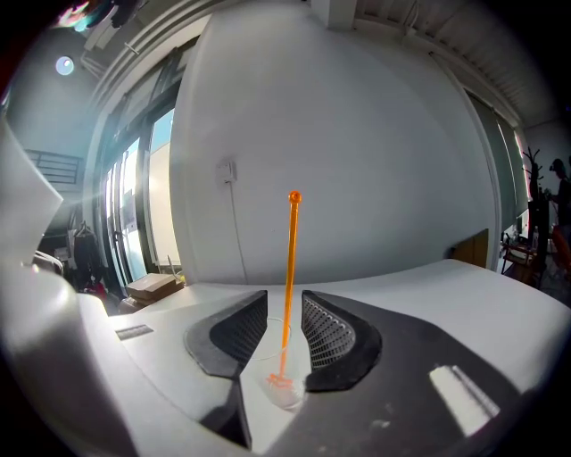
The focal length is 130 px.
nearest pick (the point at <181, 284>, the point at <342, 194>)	the point at <342, 194>
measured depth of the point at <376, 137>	0.466 meters
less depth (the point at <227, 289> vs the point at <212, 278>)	the point at <227, 289>
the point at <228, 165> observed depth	0.542 meters
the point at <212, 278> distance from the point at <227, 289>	0.186 meters
